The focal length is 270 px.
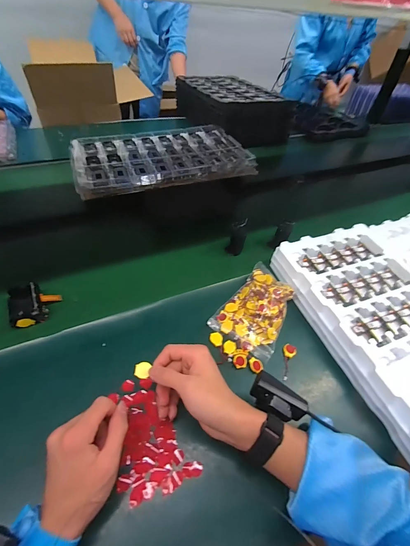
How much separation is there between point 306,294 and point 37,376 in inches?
18.15

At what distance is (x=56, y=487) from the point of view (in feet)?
0.89

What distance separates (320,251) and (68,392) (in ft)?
1.73

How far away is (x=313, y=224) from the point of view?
0.60 m

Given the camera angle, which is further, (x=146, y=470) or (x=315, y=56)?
(x=315, y=56)

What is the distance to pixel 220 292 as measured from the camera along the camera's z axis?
0.52m

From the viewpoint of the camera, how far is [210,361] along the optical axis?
0.35 m

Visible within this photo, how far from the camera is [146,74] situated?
4.703ft

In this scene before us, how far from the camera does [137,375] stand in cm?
35.6

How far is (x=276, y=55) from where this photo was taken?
2.21 m

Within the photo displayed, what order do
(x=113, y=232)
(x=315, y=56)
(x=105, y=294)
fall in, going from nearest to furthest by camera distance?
(x=105, y=294) < (x=113, y=232) < (x=315, y=56)

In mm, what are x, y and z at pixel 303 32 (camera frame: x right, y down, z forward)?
(516, -1253, 1317)

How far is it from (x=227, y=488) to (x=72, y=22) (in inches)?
72.27

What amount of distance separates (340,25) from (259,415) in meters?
1.84

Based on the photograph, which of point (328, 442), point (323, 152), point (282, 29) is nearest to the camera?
point (328, 442)

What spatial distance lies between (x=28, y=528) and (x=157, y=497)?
0.427ft

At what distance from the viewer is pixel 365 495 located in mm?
293

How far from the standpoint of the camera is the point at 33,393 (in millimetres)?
408

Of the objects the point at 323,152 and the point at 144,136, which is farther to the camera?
the point at 323,152

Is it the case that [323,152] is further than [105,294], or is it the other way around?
[323,152]

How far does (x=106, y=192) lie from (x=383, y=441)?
727 millimetres

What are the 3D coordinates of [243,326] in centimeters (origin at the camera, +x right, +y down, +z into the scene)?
(6.6, 9.1, 46.7)

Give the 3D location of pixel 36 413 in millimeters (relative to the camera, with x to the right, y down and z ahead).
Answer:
(-242, 202, 402)
